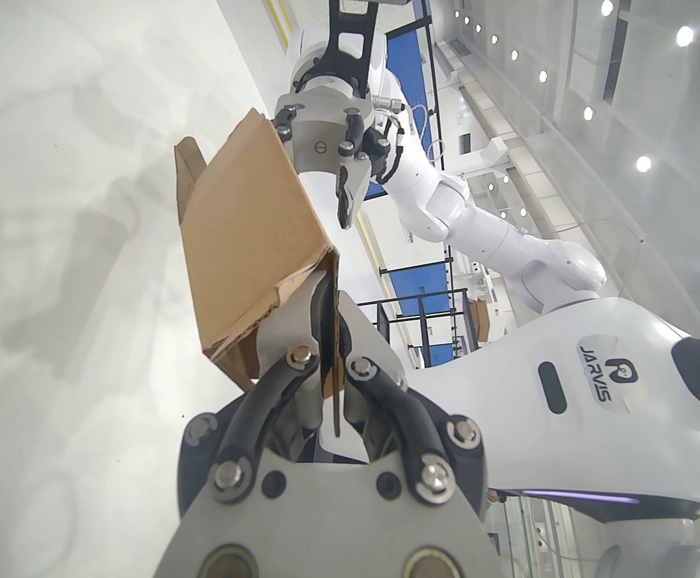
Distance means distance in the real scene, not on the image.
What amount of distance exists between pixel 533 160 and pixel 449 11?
367.8 cm

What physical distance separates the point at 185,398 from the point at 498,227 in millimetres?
529

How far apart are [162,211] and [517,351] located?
0.519 meters

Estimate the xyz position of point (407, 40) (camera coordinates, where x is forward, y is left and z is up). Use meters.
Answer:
(2.222, -0.486, 2.086)

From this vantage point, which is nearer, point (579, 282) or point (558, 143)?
point (579, 282)

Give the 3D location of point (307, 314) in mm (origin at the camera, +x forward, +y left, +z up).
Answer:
(100, 16, -9)

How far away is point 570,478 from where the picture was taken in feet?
1.056

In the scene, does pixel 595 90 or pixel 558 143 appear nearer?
pixel 595 90

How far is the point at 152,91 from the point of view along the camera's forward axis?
275mm

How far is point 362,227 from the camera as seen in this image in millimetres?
3739

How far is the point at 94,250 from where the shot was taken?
0.201 metres

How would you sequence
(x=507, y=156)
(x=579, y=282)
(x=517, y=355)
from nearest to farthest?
1. (x=517, y=355)
2. (x=579, y=282)
3. (x=507, y=156)

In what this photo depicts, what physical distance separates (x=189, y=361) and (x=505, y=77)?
7089 millimetres

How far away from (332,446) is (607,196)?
5.094 metres

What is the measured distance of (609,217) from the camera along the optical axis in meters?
3.787

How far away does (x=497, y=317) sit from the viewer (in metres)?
1.942

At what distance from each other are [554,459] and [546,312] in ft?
0.846

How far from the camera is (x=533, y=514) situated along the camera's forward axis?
407.0 centimetres

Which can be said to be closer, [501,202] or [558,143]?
[558,143]

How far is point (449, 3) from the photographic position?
5244 mm

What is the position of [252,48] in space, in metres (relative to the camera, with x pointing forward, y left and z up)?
(1.716, 0.647, 1.613)

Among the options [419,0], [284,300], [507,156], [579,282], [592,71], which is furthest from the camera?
[507,156]

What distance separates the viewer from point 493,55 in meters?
5.236
